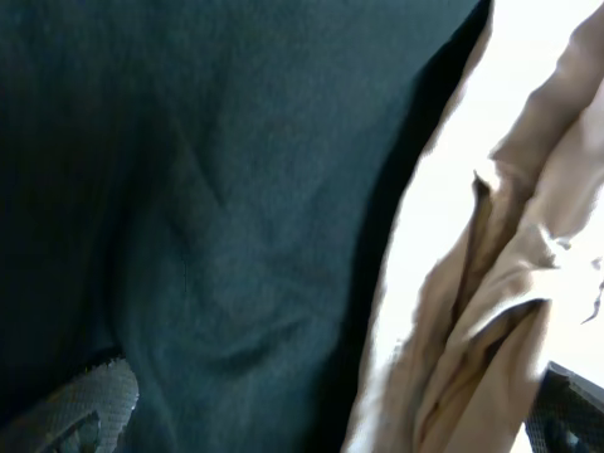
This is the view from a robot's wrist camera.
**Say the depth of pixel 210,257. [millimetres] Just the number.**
101

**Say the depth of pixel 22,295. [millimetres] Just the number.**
91

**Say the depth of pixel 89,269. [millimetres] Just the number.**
95

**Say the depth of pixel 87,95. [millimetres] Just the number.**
91

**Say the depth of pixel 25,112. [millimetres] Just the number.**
87

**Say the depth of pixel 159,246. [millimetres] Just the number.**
98

